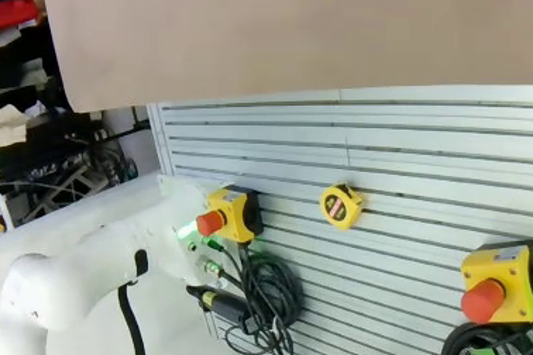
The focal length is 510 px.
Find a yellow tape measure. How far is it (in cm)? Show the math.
Location: (341, 203)
Edge pixels: (323, 192), (357, 219)
Size in the image = √((357 - 323)² + (219 - 192)²) = 43 px
Physical size ≈ 6.2 cm
Depth = focal length × physical size / size in the image = 510 × 6.2 / 43 = 73.5 cm
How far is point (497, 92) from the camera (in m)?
0.507
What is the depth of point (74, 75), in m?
0.875
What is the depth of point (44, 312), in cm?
71.8
